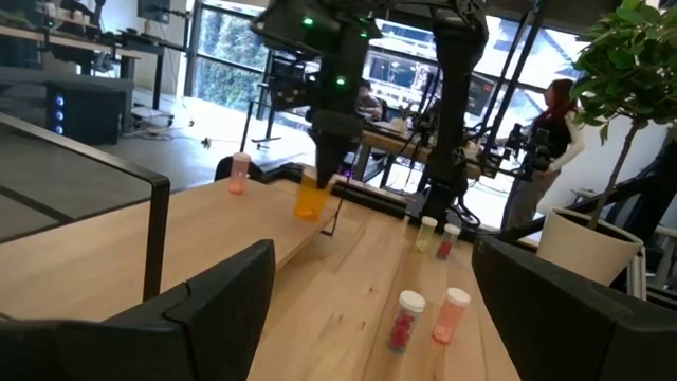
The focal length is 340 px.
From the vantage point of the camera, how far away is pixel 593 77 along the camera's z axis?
51.0cm

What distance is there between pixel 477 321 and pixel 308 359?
251 millimetres

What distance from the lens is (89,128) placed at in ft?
9.684

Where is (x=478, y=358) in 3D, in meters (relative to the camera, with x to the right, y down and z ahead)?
(0.154, 0.184, 0.382)

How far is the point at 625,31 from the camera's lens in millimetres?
462

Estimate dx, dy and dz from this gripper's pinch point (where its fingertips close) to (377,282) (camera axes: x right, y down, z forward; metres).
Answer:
(0.040, 0.105, 0.374)

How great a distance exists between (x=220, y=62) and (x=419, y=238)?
3.959 meters

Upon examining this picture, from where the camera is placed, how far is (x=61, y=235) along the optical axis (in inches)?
12.85

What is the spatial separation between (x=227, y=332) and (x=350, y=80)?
38.4 cm

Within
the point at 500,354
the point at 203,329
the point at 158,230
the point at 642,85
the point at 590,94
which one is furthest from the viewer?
the point at 590,94

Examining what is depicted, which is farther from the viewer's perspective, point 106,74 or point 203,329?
point 106,74

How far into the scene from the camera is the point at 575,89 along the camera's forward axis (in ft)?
1.757

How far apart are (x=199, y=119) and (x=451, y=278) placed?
12.942 feet

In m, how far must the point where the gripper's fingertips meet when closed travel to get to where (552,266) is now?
0.049

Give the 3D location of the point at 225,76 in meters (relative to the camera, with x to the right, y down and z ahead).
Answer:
(-1.339, -1.357, 3.943)

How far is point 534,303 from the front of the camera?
77mm

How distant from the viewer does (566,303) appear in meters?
0.067

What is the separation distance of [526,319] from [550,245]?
578mm

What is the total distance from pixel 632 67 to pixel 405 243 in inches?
16.67

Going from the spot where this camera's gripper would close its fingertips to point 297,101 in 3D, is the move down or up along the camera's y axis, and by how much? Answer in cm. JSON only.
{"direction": "up", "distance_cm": 13.4}

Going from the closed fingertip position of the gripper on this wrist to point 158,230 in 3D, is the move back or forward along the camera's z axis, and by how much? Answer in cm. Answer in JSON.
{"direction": "forward", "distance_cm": 4.7}

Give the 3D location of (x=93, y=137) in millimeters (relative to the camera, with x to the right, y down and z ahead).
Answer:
(-2197, -506, 3002)

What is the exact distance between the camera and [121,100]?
10.115 ft

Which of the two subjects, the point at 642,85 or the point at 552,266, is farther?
the point at 642,85

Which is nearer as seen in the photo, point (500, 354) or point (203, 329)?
point (203, 329)

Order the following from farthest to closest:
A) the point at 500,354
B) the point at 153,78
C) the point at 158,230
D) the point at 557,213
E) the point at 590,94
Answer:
1. the point at 153,78
2. the point at 557,213
3. the point at 590,94
4. the point at 500,354
5. the point at 158,230

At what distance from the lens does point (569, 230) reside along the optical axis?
539 millimetres
